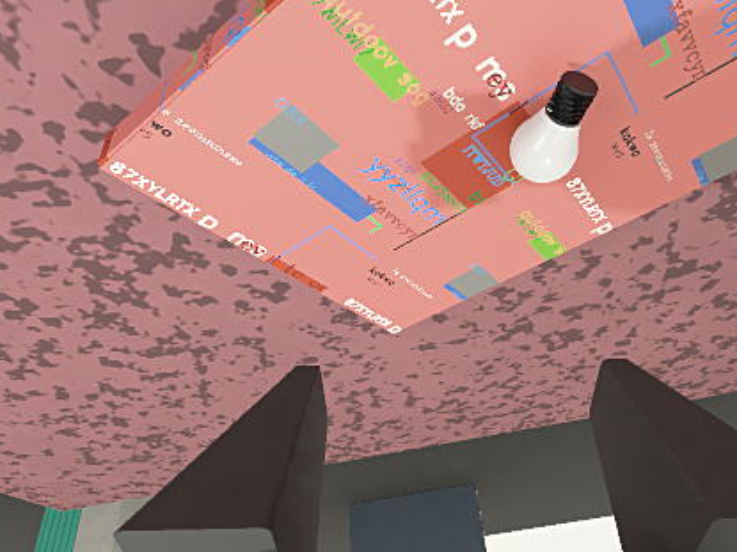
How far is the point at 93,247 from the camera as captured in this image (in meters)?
0.242

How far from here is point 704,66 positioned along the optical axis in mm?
166

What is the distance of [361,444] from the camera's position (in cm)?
46.4

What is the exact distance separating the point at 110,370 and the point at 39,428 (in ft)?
0.344

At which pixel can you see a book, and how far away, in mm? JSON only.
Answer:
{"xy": [439, 73], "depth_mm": 164}

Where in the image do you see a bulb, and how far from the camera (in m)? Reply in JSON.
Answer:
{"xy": [553, 130], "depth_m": 0.162}

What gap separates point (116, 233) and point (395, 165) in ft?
0.404

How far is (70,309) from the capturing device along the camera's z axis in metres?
0.277

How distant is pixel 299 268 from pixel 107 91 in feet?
0.313

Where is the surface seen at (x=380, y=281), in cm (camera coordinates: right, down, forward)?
(0.6, 0.3, 24.8)

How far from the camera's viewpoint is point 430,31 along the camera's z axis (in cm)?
15.3

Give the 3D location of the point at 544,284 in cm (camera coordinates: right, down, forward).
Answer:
(9.5, 0.5, 28.7)

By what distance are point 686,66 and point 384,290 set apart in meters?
0.148

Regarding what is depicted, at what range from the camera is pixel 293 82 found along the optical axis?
164 mm

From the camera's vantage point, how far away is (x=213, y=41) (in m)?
0.164

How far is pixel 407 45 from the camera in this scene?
0.156 m
